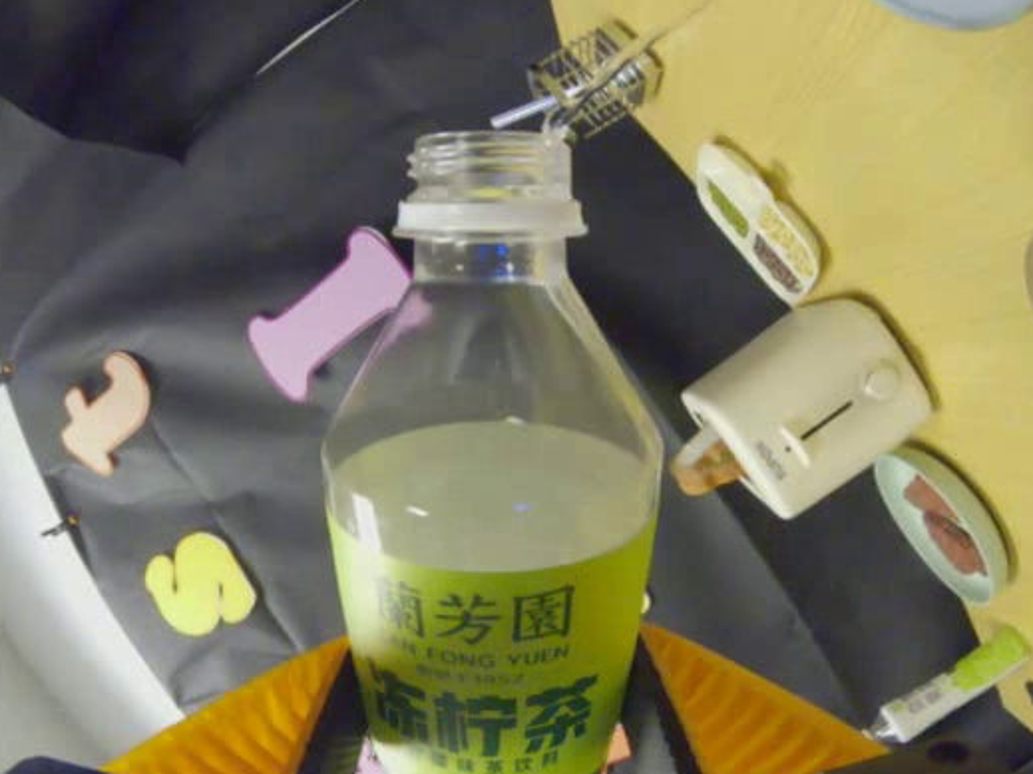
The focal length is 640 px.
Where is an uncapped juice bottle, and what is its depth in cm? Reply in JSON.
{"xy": [490, 516], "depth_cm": 9.1}
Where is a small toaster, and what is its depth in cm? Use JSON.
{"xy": [805, 402], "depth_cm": 48.7}
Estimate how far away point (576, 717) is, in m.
0.102
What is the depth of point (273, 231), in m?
0.962
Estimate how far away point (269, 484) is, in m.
0.982
